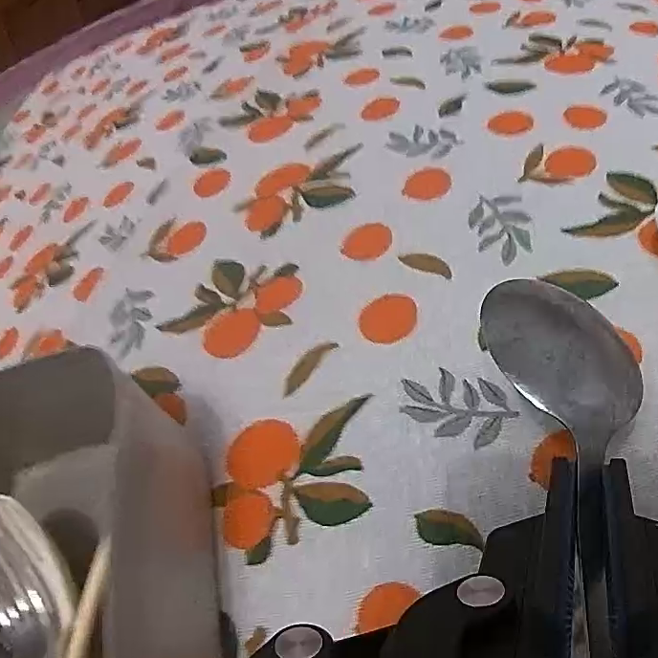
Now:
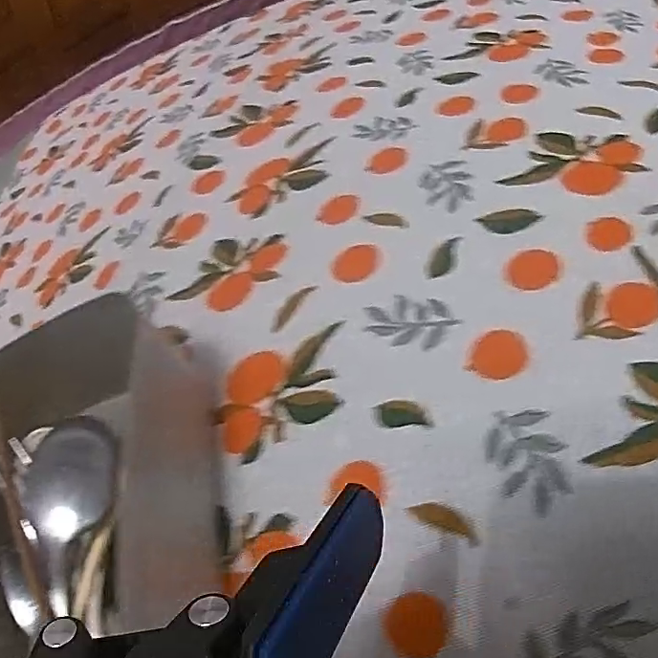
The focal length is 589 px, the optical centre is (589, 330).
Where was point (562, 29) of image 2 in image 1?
[630, 43]
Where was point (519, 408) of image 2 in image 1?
hidden
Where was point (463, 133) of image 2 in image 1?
[518, 160]
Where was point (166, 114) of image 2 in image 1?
[171, 90]
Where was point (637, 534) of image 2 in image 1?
out of view
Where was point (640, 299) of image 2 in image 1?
out of view
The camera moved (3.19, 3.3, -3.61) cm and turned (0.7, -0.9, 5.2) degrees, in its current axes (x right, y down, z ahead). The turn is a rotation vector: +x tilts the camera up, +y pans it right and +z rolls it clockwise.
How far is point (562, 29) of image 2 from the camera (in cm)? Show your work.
Same point in image 1: (630, 43)
Lens distortion: too large to triangulate
Estimated depth ≈ 35.5 cm
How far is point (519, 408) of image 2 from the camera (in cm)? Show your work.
Same point in image 1: hidden, so can't triangulate
Estimated depth ≈ 19.4 cm
